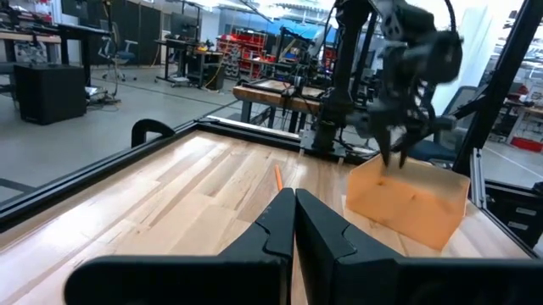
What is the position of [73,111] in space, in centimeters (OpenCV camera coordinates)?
(-221.6, -48.5, 300.9)

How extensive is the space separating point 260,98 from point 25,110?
268.0 cm

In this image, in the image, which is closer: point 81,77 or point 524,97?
point 81,77

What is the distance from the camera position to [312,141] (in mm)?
802

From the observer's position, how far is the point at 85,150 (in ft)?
7.611

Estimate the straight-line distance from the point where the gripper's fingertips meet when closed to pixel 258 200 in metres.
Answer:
0.386

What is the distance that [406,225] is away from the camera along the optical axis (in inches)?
18.26

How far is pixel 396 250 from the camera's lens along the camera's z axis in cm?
42.0

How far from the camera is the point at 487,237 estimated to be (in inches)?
19.73

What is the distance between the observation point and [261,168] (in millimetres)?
625

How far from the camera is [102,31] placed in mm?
3528

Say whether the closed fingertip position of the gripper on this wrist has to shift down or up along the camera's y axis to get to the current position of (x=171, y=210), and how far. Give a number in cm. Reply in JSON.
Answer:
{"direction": "down", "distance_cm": 6.4}

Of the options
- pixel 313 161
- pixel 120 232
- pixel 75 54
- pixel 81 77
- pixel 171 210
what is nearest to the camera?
pixel 120 232

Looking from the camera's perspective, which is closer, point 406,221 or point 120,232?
point 120,232

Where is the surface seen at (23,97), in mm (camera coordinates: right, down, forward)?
(-2452, -570, 2663)

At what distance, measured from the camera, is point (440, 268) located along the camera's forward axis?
3.5 centimetres

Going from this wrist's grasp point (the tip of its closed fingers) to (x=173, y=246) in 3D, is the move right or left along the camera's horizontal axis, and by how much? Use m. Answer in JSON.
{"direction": "left", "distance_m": 0.136}

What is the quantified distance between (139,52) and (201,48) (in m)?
1.125

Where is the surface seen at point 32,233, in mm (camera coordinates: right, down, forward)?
(-283, 92, 319)

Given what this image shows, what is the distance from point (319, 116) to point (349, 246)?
70.3 centimetres

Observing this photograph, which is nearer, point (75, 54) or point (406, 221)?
point (406, 221)

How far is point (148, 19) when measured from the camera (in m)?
4.824

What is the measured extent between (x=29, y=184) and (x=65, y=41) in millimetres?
2412

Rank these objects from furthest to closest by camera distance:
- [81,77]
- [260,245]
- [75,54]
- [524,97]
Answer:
[524,97]
[75,54]
[81,77]
[260,245]

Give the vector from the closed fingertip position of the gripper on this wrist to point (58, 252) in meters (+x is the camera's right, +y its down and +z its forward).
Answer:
(-0.247, 0.089, 0.190)

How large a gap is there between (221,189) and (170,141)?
0.805 feet

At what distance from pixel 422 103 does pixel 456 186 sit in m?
0.241
